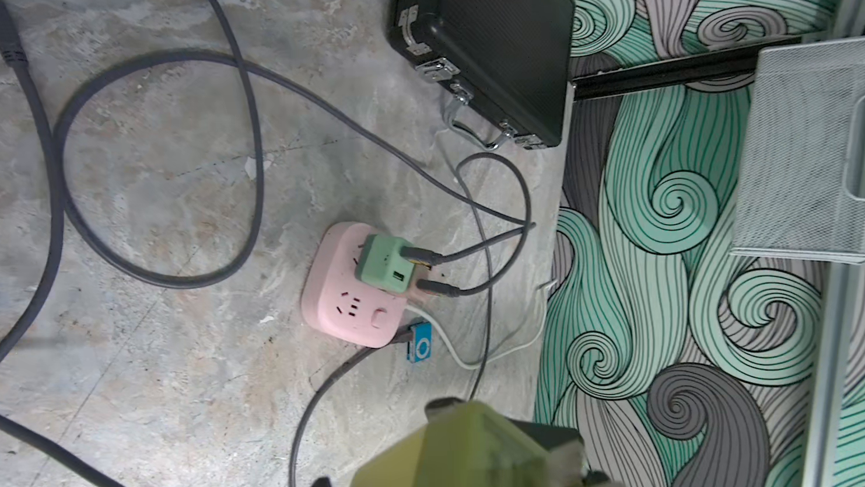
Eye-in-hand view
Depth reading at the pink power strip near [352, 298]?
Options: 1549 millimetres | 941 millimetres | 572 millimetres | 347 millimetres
347 millimetres
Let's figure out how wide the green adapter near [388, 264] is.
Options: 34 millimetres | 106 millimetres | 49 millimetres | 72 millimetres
49 millimetres
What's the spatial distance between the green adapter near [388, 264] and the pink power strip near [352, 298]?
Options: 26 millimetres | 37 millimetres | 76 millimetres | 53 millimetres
53 millimetres
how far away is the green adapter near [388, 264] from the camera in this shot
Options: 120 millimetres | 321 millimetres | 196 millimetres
321 millimetres
